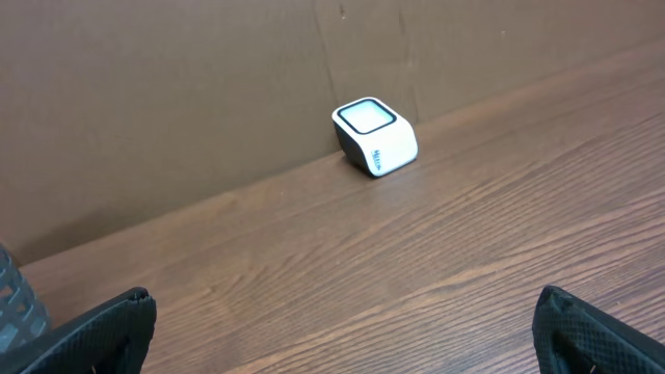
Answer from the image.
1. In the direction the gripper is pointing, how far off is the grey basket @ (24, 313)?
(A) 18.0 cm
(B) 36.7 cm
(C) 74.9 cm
A
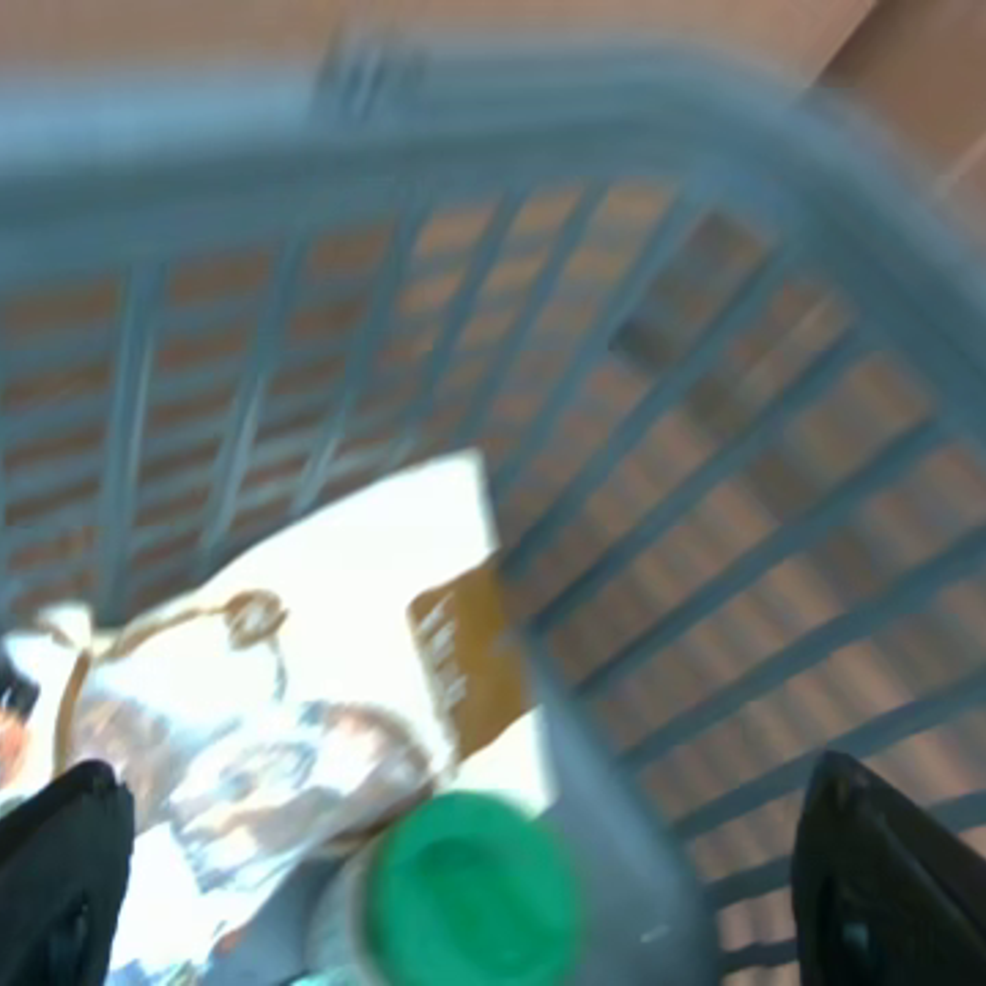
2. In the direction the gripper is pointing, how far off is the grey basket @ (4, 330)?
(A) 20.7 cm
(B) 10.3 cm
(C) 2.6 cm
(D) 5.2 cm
B
